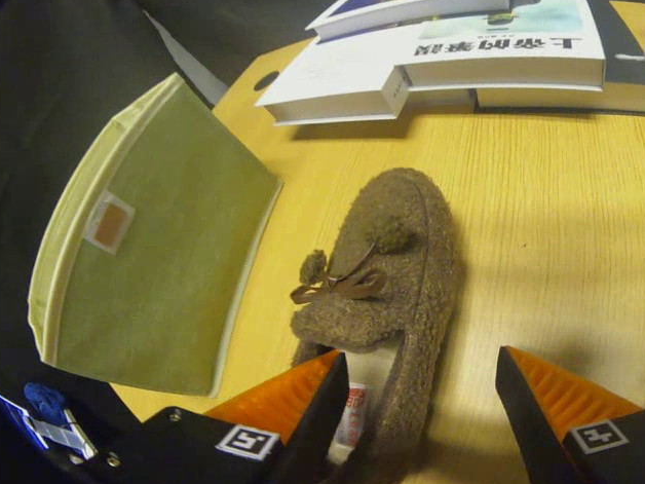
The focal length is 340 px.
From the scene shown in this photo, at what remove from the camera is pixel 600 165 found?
17.4 centimetres

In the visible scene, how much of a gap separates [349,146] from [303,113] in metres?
0.062

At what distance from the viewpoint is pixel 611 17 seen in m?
0.168

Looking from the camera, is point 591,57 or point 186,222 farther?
point 186,222

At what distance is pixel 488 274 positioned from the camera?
0.646 feet

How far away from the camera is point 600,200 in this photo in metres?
0.166

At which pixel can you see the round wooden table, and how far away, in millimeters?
[577,198], 178 millimeters

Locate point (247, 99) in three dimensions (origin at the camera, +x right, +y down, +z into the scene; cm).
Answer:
(-15.8, -29.4, 57.1)

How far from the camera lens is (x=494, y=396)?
0.527 ft

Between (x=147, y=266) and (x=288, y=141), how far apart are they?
0.813 feet

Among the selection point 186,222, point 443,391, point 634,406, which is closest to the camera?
point 634,406

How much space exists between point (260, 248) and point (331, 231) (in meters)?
0.086

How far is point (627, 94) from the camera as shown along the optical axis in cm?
15.2

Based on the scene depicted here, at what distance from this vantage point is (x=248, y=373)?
0.923 feet

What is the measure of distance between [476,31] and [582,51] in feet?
0.327

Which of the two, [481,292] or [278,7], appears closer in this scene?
[481,292]

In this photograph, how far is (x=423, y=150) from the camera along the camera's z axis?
0.277m

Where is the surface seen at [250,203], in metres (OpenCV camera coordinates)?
(-0.073, -0.041, 0.328)

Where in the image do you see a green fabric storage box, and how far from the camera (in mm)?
(158, 250), 250 mm
